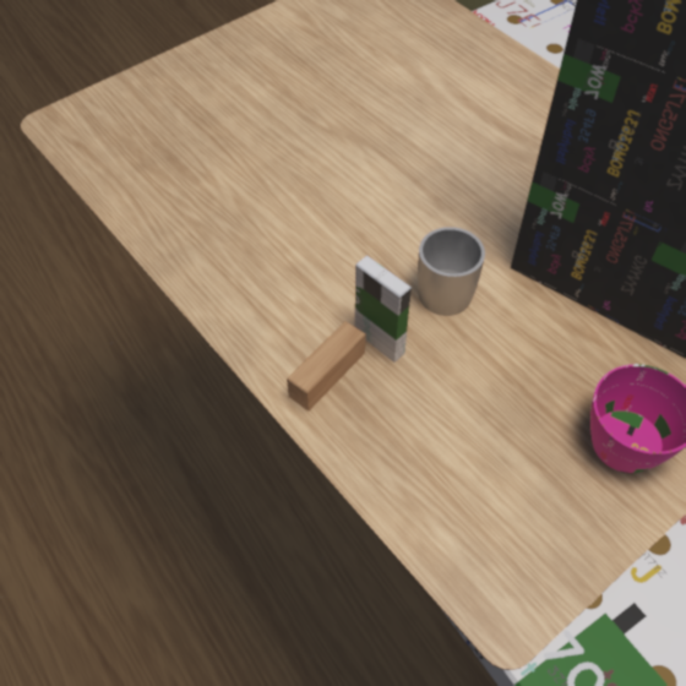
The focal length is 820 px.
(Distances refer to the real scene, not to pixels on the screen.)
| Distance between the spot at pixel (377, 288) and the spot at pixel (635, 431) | 0.164 metres |
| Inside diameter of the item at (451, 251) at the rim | 0.035 metres |
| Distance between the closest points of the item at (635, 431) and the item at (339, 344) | 0.131 metres |
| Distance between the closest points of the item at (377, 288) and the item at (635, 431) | 0.108 metres |
